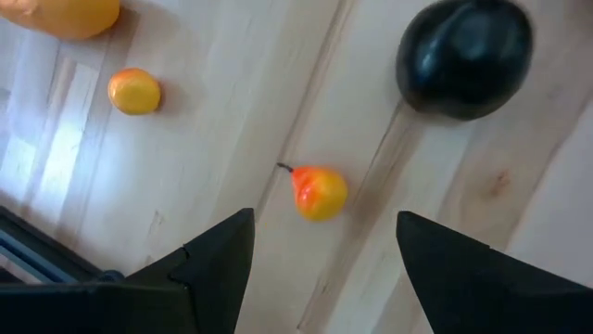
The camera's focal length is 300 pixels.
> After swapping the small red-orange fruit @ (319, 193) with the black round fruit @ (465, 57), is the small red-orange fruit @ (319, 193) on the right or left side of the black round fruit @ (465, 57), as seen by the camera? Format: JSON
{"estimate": "right"}
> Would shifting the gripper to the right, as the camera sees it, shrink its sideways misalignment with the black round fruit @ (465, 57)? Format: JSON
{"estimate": "yes"}
